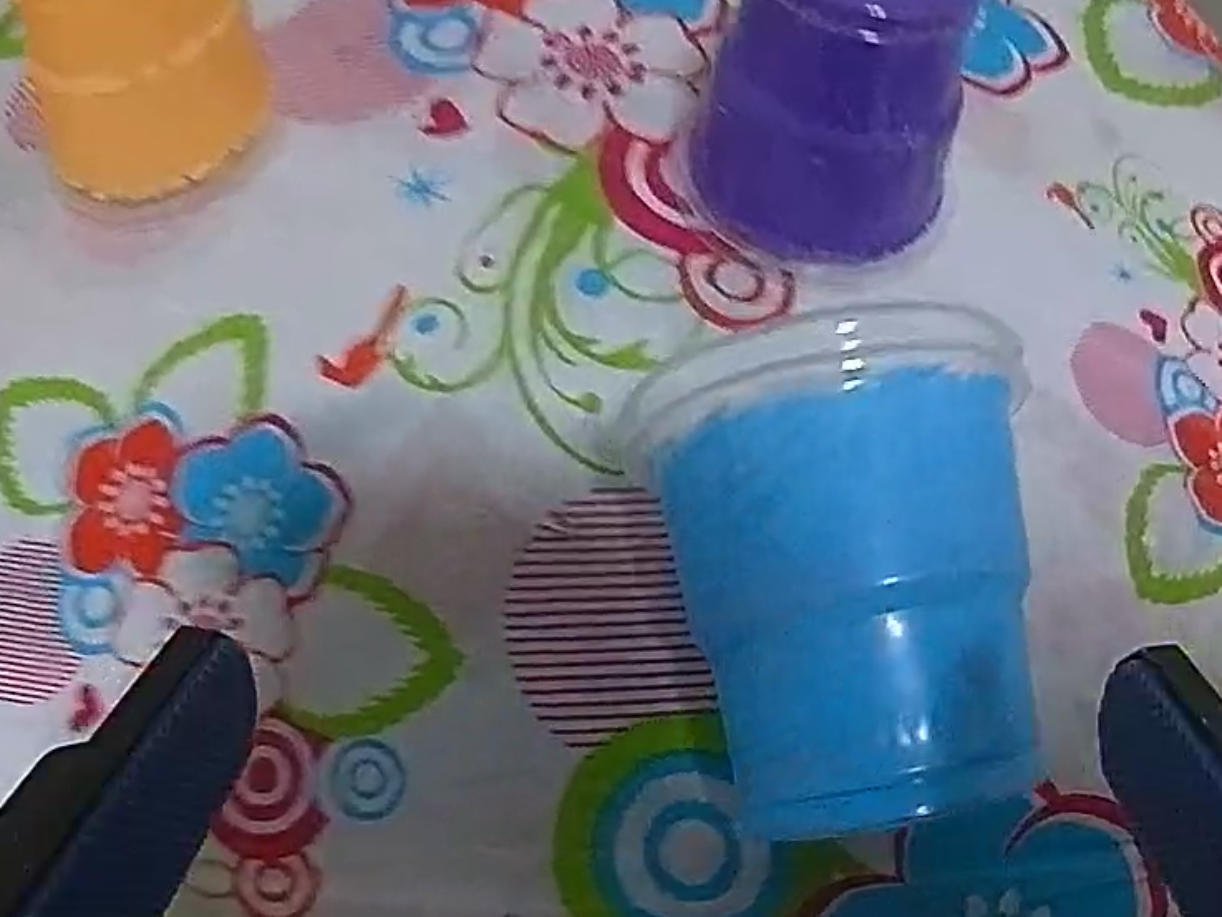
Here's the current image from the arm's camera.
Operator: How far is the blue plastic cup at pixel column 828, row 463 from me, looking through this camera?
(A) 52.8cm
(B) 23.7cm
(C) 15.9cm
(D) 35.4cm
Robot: C
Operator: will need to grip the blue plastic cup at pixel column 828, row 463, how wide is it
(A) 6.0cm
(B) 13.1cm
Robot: A
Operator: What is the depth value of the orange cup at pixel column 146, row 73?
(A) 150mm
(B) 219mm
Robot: B
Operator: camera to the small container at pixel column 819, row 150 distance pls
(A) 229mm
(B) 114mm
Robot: A
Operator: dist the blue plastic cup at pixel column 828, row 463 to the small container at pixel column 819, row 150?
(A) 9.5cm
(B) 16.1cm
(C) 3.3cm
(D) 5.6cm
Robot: A
